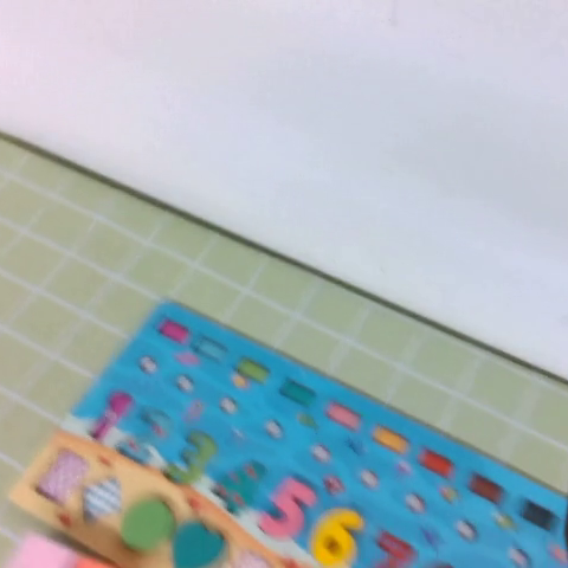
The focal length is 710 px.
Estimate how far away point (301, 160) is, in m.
0.539
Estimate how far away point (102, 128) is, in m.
0.622
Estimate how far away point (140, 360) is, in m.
0.556
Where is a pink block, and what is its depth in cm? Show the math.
Pixel: (38, 550)
Endpoints: (17, 551), (73, 551)
Size in the image = 73 - 17 = 56 px
True size ≈ 3.5 cm
Depth = focal length * true size / size in the image = 710 * 3.5 / 56 = 44.4 cm
